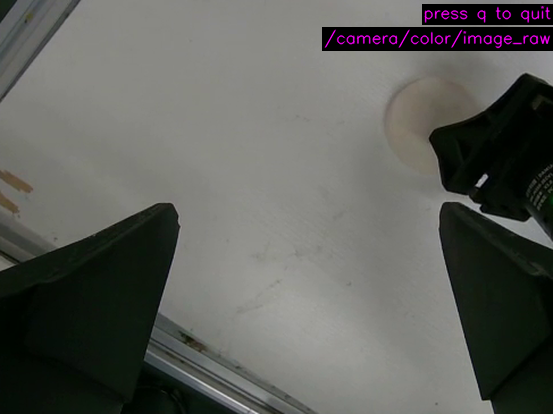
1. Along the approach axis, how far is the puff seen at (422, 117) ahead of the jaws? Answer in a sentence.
Along the gripper's pointing direction, the puff seen at (422, 117) lies ahead of the fingertips by 20.3 cm.
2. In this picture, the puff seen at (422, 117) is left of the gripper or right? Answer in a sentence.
Horizontally, the puff seen at (422, 117) is offset from the gripper to the right.
